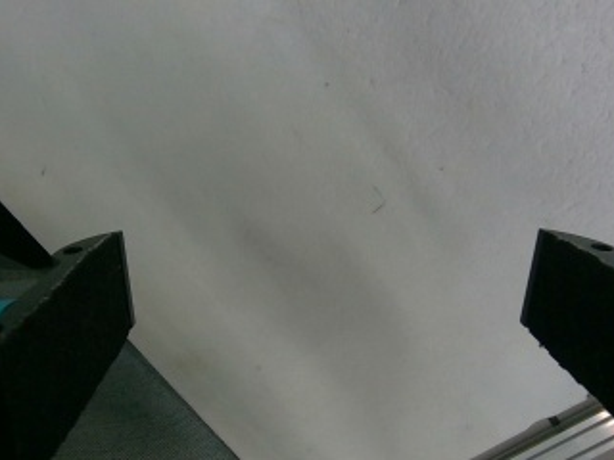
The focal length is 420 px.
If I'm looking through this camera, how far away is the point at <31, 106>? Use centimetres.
12.0 cm.
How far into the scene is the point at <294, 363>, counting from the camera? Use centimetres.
14.5 cm.
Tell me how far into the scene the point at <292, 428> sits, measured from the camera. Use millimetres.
152 mm.
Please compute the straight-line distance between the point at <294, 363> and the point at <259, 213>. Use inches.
2.1 in.
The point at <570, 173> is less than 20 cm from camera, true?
Yes.
